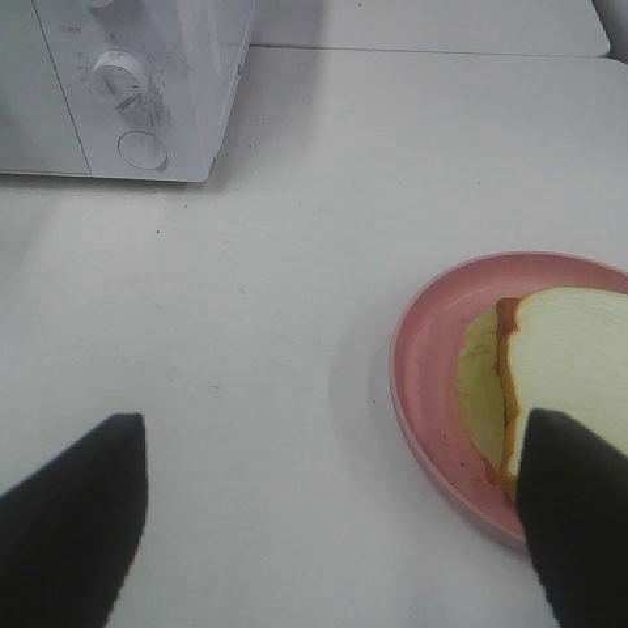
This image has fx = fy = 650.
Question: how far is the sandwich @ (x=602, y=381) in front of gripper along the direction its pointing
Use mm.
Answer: I'd say 207 mm.

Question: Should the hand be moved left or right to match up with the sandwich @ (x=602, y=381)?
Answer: That's right.

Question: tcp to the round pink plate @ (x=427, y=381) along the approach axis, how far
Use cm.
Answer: Something like 25.0 cm.

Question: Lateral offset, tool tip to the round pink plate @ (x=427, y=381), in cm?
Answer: From here, 6.2 cm to the right.

